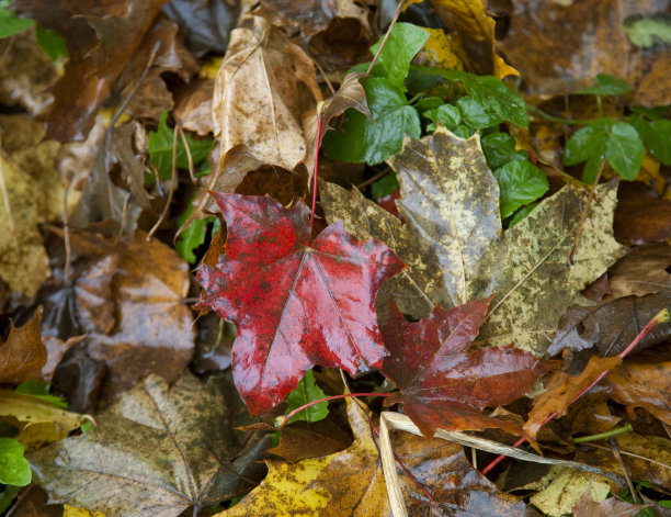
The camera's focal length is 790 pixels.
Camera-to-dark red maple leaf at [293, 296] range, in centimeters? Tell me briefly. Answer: 36.0 centimeters from the camera.
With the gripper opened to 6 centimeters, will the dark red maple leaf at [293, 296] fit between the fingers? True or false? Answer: False
